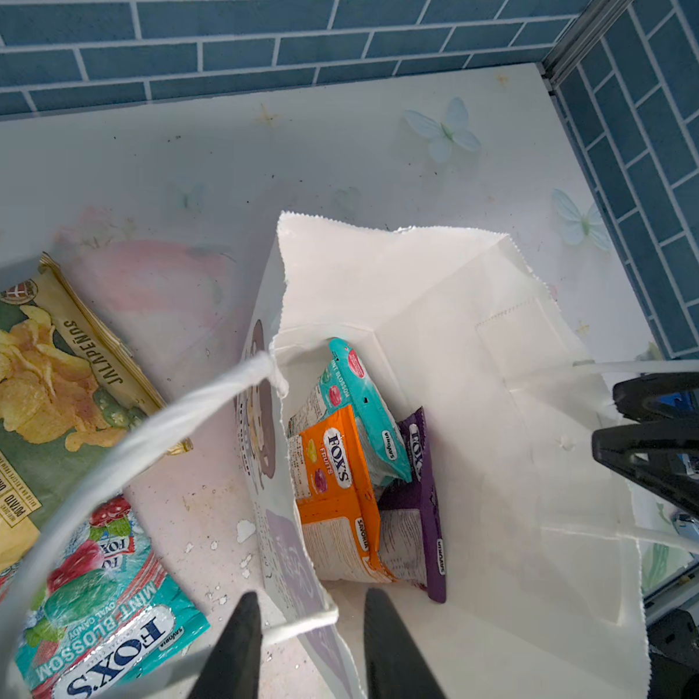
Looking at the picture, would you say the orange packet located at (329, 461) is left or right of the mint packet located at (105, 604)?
right
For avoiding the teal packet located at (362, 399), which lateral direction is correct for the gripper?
left
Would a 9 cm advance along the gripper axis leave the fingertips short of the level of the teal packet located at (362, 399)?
yep
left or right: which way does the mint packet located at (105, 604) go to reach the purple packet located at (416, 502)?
right
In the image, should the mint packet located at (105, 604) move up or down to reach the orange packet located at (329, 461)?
up
